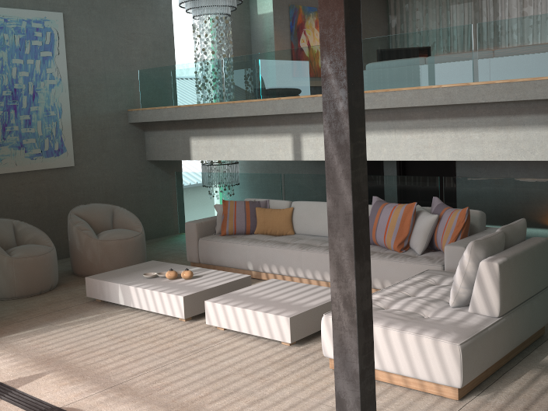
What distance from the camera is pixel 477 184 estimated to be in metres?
7.55

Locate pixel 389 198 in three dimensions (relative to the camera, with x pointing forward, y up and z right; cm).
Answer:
(825, 9, 137)

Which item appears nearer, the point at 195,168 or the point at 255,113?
the point at 255,113

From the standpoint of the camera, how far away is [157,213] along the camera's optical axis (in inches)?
409

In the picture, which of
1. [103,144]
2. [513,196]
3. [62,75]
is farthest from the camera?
[103,144]

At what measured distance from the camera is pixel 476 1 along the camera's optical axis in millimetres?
14108

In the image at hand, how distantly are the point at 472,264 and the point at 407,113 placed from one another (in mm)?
3030

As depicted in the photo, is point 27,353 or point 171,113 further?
point 171,113

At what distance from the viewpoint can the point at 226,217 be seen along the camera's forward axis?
8011 mm

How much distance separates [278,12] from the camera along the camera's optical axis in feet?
38.1

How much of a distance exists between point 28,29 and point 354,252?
7100 mm

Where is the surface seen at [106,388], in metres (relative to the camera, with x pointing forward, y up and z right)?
(4.60, -1.23, -1.13)

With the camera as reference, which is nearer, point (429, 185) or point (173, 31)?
point (429, 185)

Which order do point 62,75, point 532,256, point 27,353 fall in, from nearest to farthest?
point 532,256, point 27,353, point 62,75

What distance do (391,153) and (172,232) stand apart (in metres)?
4.31

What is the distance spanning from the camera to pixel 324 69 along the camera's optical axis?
108 inches

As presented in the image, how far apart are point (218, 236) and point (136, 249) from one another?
1.01 metres

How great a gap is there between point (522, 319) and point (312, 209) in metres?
3.28

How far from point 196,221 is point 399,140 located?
2.48m

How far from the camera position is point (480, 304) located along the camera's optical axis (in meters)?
4.65

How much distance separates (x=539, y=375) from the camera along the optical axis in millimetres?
4602

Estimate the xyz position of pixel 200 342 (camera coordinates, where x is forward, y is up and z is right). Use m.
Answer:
(5.49, -1.09, -0.58)

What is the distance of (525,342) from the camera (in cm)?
506
